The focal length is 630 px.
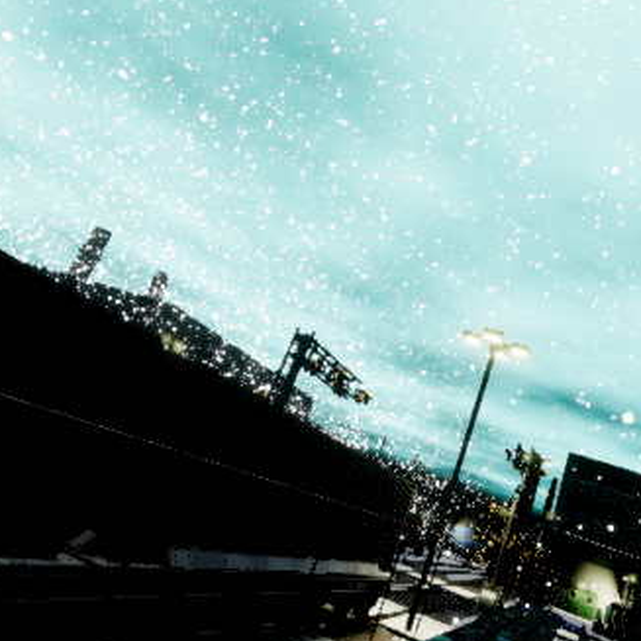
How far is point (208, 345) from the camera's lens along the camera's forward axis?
254 ft

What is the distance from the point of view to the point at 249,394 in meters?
10.4

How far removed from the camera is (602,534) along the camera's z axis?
203 ft

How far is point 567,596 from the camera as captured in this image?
61197 mm

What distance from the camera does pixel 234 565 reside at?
10.9m

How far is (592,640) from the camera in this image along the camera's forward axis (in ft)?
126

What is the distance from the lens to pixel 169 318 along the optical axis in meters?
70.4

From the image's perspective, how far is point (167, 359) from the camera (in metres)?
9.58
